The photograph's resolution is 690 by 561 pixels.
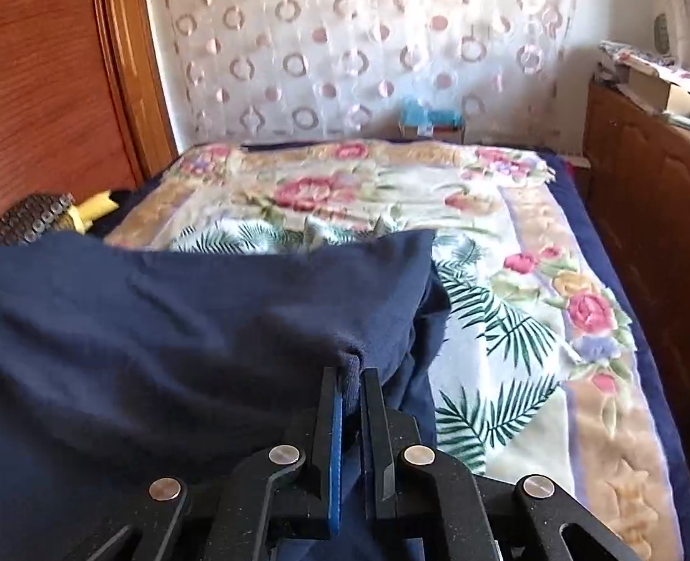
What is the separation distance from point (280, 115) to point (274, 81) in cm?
20.2

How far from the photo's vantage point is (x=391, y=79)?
178.7 cm

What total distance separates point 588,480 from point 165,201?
1.312 m

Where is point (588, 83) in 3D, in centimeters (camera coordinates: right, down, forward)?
(127.0, -103.4, 153.1)

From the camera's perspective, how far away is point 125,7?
4.732 ft

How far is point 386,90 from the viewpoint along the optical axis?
1829 mm

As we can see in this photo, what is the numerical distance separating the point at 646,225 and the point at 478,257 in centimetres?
93.1

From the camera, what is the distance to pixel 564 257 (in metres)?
0.825

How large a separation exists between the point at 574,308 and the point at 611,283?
172 mm

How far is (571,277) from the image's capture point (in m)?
0.764

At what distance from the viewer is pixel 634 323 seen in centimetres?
60.8

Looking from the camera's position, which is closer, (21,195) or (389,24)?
(21,195)

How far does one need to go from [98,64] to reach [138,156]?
41.4 cm

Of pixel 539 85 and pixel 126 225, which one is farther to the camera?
pixel 539 85

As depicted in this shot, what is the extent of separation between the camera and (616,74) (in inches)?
49.64

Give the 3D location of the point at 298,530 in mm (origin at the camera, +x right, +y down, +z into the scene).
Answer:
(-8, 45, 58)

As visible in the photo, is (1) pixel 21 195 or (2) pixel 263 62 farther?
(2) pixel 263 62

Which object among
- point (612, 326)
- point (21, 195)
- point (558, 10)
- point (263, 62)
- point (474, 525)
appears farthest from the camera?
point (263, 62)

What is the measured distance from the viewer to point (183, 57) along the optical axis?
6.065ft

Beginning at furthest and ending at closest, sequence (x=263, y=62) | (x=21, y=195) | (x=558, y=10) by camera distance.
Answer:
(x=263, y=62) → (x=558, y=10) → (x=21, y=195)

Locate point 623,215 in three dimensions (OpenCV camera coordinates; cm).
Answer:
(120.1, -28.1, 133.6)

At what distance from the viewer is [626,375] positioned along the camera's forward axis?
0.495m

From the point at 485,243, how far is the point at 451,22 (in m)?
1.348
